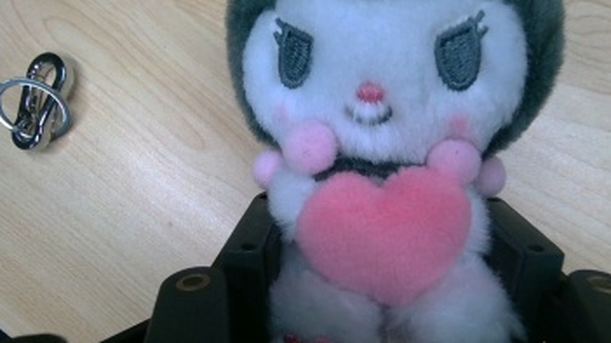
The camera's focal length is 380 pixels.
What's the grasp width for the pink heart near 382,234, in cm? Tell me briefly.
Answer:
2.5 cm wide.
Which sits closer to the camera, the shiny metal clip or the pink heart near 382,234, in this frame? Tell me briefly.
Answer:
Should be the pink heart.
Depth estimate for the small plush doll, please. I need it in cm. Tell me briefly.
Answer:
Estimated at 5.9 cm.
